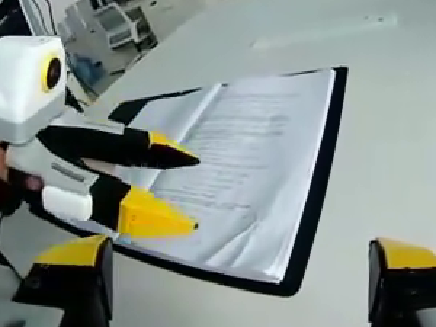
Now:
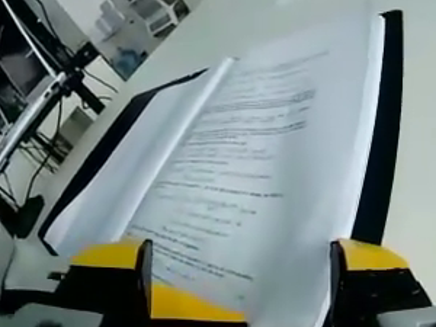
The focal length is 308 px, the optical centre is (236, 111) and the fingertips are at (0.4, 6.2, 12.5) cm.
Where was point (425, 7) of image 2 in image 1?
[369, 69]
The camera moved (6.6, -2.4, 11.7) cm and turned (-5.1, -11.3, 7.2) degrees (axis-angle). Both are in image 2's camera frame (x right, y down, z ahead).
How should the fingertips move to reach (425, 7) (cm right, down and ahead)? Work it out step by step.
Match in image 1: (369, 69)
Lens distortion: too large to triangulate
Estimated depth ≈ 22.6 cm
Right of the camera ≈ 16.8 cm
Down from the camera ≈ -9.3 cm
Offset = (right, down, depth) − fingertips = (16.8, -9.3, 22.6) − (0.4, 6.2, 12.5) = (16.4, -15.5, 10.1) cm
Would closing now pinch that exact spot? no
